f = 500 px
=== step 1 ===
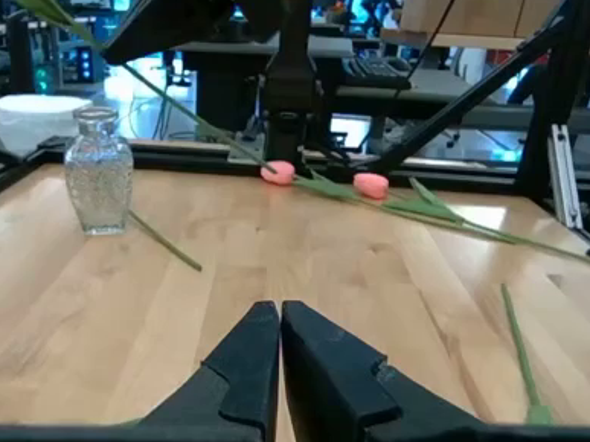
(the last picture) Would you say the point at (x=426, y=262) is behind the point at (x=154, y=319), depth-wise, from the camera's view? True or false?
True
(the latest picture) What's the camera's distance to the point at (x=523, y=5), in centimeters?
Around 221.1 cm
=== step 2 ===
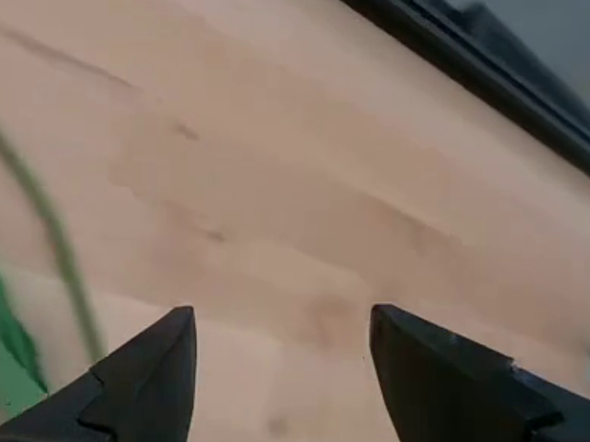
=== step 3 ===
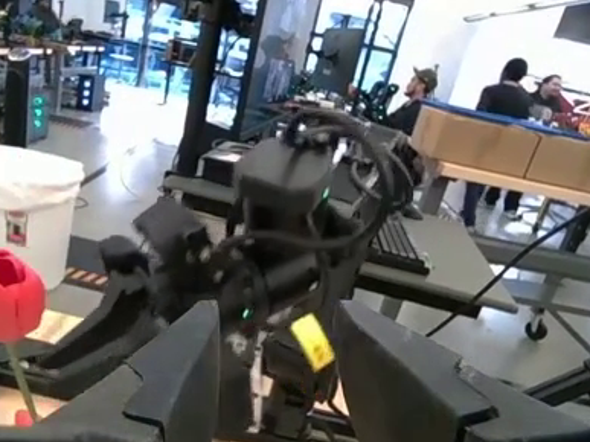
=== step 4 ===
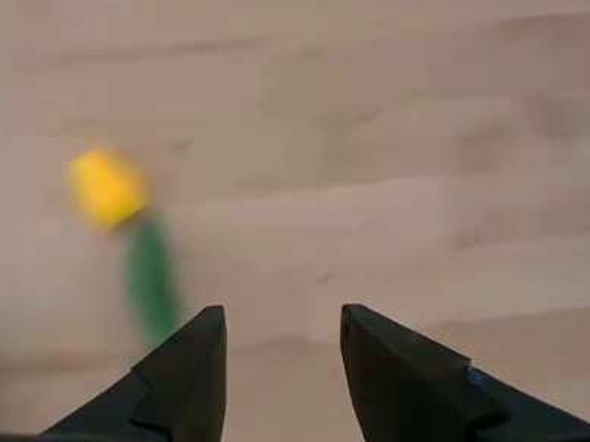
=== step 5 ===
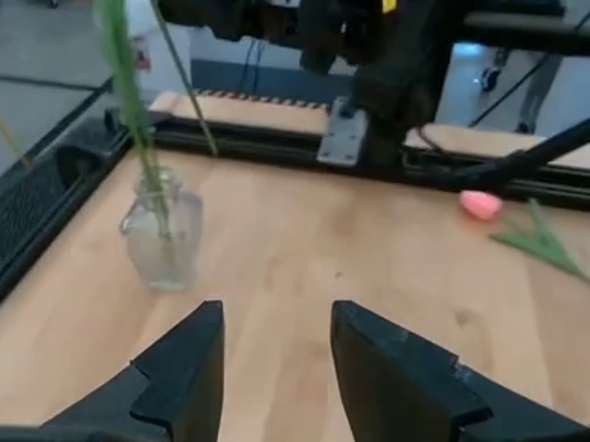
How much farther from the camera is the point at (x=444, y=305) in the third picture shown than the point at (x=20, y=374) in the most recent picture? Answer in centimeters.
62.9 cm
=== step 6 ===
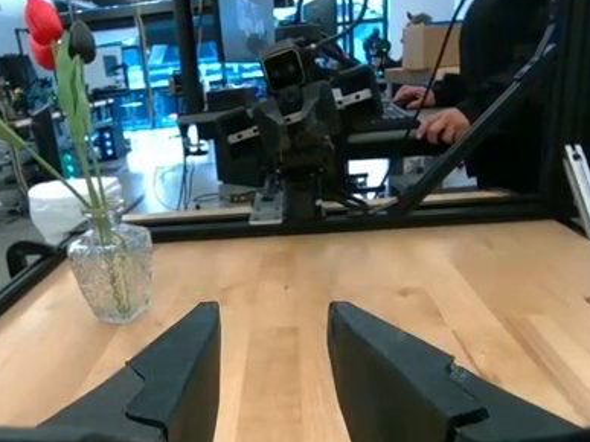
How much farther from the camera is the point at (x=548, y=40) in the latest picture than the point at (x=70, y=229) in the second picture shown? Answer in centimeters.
51.8 cm
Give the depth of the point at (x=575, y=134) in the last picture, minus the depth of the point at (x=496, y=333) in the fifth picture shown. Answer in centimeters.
23.2 cm
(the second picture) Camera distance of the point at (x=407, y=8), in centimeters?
Around 32.6 cm
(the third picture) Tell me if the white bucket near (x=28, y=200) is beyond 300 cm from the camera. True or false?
False
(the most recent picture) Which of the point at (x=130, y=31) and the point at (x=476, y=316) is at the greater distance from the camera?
The point at (x=130, y=31)
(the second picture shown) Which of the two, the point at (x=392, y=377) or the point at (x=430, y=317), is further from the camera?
The point at (x=430, y=317)
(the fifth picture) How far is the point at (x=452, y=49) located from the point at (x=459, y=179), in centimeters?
Around 46.3 cm
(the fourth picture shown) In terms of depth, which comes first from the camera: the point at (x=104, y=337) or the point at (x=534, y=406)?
The point at (x=534, y=406)
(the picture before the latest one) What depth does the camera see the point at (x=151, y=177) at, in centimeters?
Around 45.6 cm
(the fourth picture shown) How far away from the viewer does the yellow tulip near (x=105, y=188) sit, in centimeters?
Around 28.5 cm
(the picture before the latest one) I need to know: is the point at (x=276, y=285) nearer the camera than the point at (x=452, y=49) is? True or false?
True
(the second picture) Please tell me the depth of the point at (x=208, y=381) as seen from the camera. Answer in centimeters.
Around 22.8 cm
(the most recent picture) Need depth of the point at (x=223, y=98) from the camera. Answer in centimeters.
Around 124.9 cm
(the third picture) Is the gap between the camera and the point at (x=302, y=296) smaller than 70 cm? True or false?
True
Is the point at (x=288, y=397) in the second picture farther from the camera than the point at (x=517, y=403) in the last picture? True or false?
True
